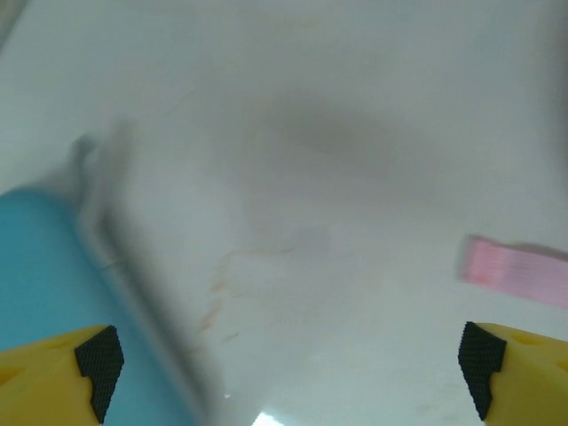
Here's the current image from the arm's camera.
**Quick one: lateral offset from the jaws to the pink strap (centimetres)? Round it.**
right: 11 cm

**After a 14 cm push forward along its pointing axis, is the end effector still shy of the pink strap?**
no

